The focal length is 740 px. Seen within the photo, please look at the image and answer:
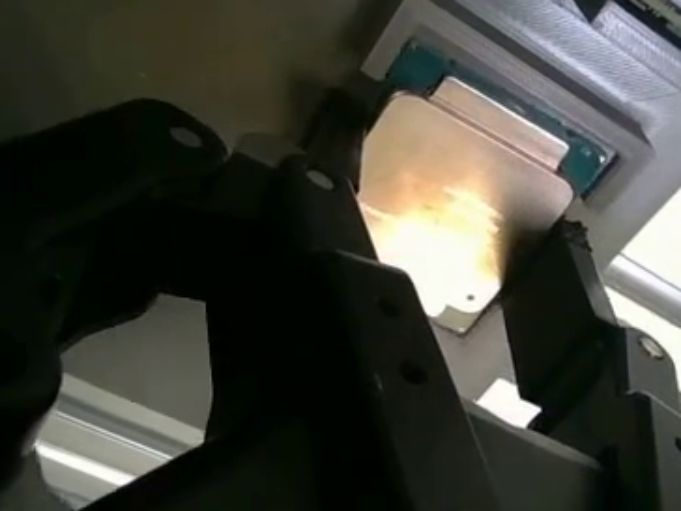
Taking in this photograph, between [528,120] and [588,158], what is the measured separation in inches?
0.59

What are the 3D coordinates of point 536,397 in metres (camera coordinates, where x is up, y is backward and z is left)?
(-0.025, -0.129, -0.035)

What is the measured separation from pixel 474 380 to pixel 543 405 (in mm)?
64

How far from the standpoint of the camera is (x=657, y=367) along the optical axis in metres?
0.116

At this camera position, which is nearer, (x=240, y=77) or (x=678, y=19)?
(x=678, y=19)

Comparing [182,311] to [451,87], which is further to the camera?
[182,311]

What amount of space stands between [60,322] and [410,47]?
0.076 m

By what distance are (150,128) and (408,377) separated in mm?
54

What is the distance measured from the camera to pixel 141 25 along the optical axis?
144 mm

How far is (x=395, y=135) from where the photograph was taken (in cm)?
13.5

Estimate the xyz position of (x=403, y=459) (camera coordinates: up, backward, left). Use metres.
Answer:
(-0.018, -0.067, -0.006)

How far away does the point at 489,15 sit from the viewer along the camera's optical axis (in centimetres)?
13.7

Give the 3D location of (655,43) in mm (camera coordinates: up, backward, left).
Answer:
(35, -115, -52)

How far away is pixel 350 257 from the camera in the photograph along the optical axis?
0.096 m

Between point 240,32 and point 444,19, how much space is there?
0.040 m

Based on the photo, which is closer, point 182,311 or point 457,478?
point 457,478

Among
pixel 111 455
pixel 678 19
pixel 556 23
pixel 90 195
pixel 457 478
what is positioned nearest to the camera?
pixel 457 478

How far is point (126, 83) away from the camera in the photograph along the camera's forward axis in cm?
15.1

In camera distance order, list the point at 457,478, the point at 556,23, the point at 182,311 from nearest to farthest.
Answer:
the point at 457,478
the point at 556,23
the point at 182,311

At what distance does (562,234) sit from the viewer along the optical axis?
142 millimetres

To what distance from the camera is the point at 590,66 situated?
0.140m

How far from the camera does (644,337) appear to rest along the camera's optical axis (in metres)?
0.121
